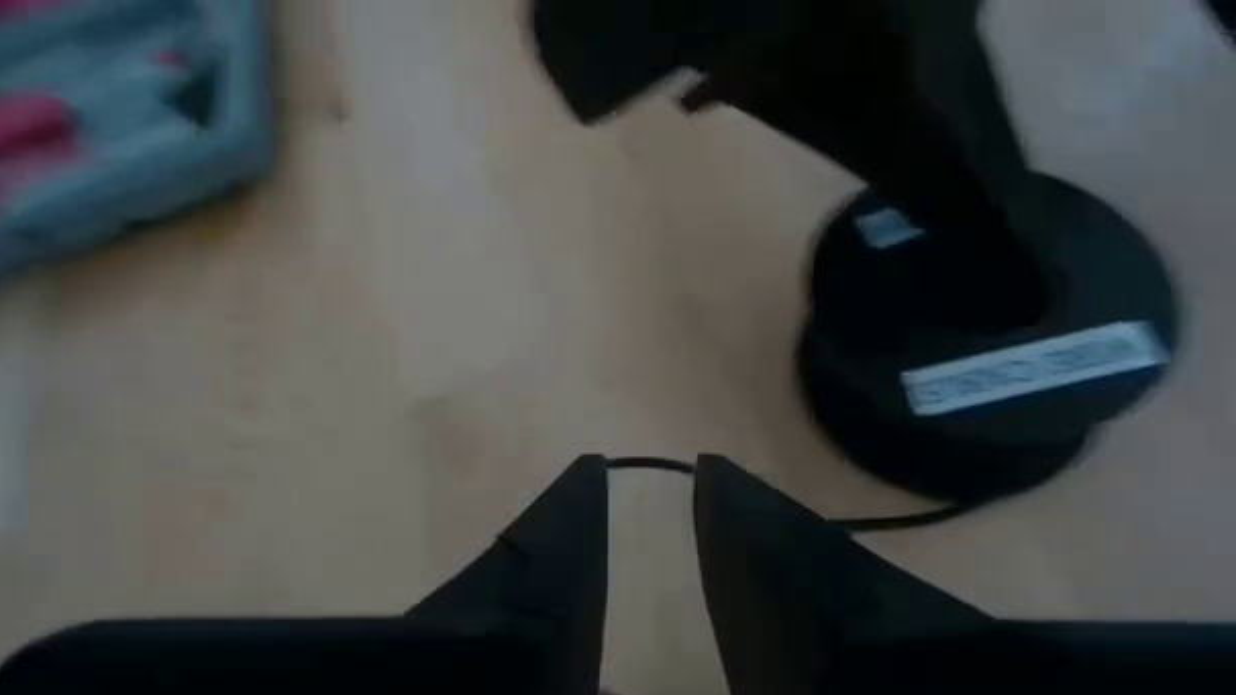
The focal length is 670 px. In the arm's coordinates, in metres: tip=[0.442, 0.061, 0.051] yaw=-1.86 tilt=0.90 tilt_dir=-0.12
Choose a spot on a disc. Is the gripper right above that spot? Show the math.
Disc: at (992, 347)
Spot straight below the gripper: (683, 563)
Offset right in the image ≈ 0.065 m
Offset up in the image ≈ 0.031 m
Image right, in the arm's axes = (cos(yaw), sin(yaw)) = (cos(-1.86), sin(-1.86)) = (-0.285, -0.958)
Image up, in the arm's axes = (-sin(yaw), cos(yaw)) = (0.958, -0.285)
Move = offset right × image right + offset up × image up = 0.065 × (-0.285, -0.958) + 0.031 × (0.958, -0.285) = (0.011, -0.071) m
New position = tip + move = (0.442, 0.061) + (0.011, -0.071) = (0.453, -0.010) m
Length of the move = √(0.011² + (-0.071)²) = 0.072 m
Lined up (within 0.02 m)? 0.072 ≥ 0.02, so no
